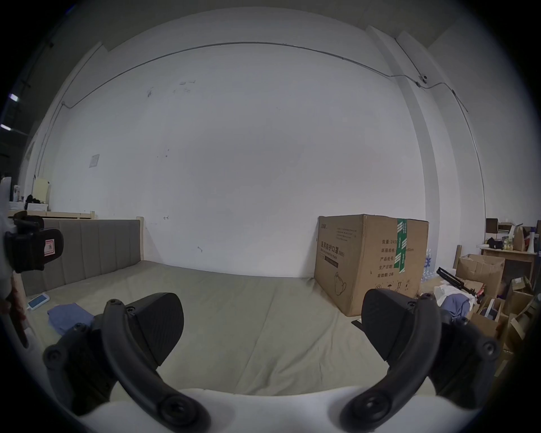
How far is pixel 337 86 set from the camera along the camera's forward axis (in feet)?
4.150

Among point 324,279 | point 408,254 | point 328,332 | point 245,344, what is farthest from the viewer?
point 324,279

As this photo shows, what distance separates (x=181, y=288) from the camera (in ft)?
2.557

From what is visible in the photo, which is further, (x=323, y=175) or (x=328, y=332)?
(x=323, y=175)

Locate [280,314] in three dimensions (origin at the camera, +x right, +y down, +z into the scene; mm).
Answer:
(47, 450, 654)

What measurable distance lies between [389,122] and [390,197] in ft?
2.997

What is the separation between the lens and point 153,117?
115.8 cm

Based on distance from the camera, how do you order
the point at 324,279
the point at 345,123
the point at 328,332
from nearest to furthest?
1. the point at 328,332
2. the point at 324,279
3. the point at 345,123

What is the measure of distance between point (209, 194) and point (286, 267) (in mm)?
839

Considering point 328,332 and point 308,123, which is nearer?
point 328,332

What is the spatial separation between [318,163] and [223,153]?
78.6 cm

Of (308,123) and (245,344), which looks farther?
(308,123)

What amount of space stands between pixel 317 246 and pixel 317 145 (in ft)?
2.793

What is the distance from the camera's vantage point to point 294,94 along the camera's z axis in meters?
1.246

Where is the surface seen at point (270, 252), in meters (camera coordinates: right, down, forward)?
(-0.002, 0.274, 1.211)

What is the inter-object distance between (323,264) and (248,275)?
1.884ft

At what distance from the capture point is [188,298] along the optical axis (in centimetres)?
68.6

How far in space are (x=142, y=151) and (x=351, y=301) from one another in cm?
198.8

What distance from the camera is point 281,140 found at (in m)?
1.233

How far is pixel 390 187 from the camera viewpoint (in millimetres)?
1284

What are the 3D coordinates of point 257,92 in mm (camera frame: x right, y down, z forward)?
(-126, -1190, 1229)

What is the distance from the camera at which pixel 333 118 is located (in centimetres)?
125.9

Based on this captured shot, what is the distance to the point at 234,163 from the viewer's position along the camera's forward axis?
120.9 cm
